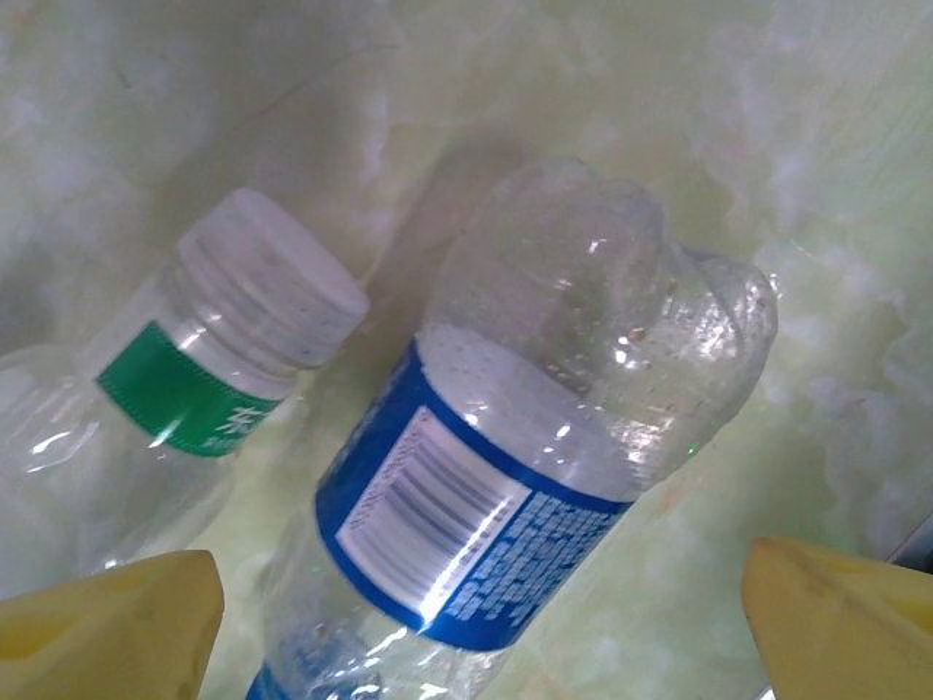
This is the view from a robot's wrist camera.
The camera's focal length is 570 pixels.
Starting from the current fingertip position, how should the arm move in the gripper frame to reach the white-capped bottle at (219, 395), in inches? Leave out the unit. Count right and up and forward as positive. [-2.1, 0.6, 1.3]
